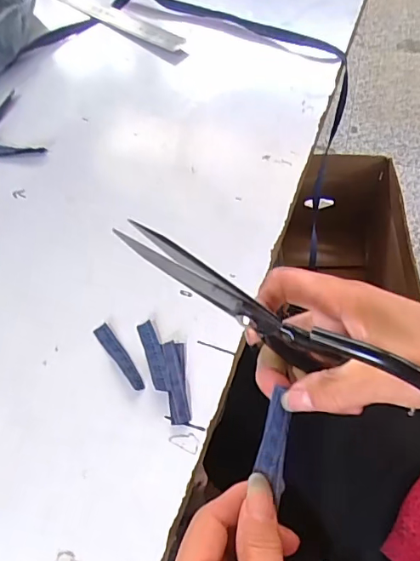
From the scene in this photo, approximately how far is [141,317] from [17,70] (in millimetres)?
321

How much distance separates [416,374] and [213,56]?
43.3 centimetres

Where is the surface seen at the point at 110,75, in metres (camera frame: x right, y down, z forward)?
(-0.100, -0.205, 0.496)

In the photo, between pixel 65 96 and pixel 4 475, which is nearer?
pixel 4 475

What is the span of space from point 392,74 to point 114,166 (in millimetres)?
1594

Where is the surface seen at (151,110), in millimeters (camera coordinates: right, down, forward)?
(-56, -164, 474)

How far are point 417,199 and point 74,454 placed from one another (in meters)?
1.332

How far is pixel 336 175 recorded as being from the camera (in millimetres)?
1130

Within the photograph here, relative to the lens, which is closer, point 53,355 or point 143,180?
point 53,355

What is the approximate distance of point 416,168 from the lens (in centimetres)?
145.8

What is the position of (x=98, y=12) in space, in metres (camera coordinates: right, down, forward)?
(-0.124, -0.297, 0.553)

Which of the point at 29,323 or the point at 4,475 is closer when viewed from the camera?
the point at 4,475

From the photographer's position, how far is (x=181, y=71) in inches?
19.99

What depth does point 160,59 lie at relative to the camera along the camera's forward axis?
1.664 ft

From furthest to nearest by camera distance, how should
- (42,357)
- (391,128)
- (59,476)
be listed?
(391,128) > (42,357) > (59,476)

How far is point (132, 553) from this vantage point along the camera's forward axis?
0.266 metres

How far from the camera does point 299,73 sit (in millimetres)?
499

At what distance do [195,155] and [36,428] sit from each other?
26.2 centimetres

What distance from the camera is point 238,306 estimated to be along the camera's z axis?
0.774 ft

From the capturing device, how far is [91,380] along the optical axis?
32.0 cm

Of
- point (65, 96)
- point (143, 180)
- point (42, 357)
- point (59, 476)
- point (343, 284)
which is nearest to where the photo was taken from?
point (343, 284)

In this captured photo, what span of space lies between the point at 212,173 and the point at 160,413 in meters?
0.219

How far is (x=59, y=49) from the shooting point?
519 mm
